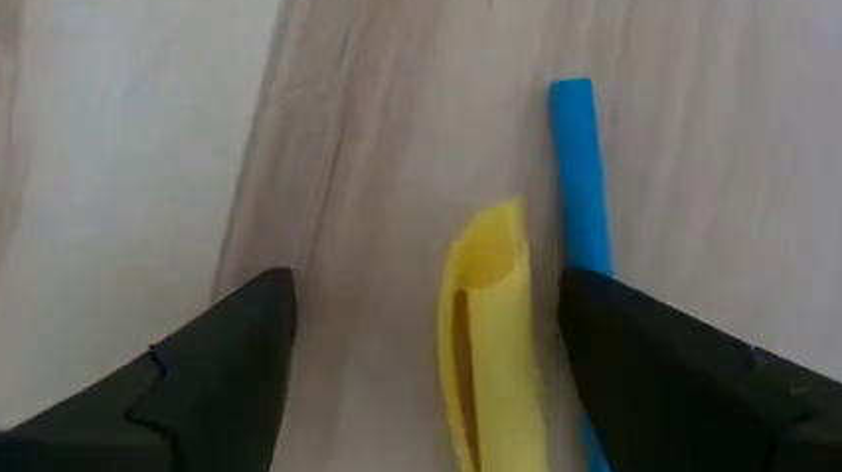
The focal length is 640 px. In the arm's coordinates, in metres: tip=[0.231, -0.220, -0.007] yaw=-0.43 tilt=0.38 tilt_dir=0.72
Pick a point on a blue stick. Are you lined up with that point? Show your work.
Blue stick: pixel (584, 255)
Going straight down, the gripper lands at: (418, 289)
Gap right in the image ~ 0.028 m
Gap up in the image ~ 0.007 m
Image right, in the arm's axes = (cos(yaw), sin(yaw)) = (cos(-0.43), sin(-0.43)) = (0.909, -0.417)
Image up, in the arm's axes = (-sin(yaw), cos(yaw)) = (0.417, 0.909)
Move = gap right * image right + gap up * image up = 0.028 * (0.909, -0.417) + 0.007 * (0.417, 0.909) = (0.028, -0.005) m
New position = tip + move = (0.231, -0.220) + (0.028, -0.005) = (0.259, -0.225) m
Distance to move = sqrt(0.028**2 + (-0.005)**2) = 0.028 m
Lined up (within 0.02 m)? 0.028 >= 0.02, so no
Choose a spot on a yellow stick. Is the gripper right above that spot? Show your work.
Yellow stick: pixel (491, 362)
Going straight down, the gripper lands at: (418, 289)
Gap right in the image ~ 0.009 m
Gap up in the image ~ -0.010 m
Image right, in the arm's axes = (cos(yaw), sin(yaw)) = (cos(-0.43), sin(-0.43)) = (0.909, -0.417)
Image up, in the arm's axes = (-sin(yaw), cos(yaw)) = (0.417, 0.909)
Move = gap right * image right + gap up * image up = 0.009 * (0.909, -0.417) + (-0.010) * (0.417, 0.909) = (0.004, -0.013) m
New position = tip + move = (0.231, -0.220) + (0.004, -0.013) = (0.235, -0.233) m
Distance to move = sqrt(0.004**2 + (-0.013)**2) = 0.014 m
Lined up (within 0.02 m)? 0.014 < 0.02, so yes
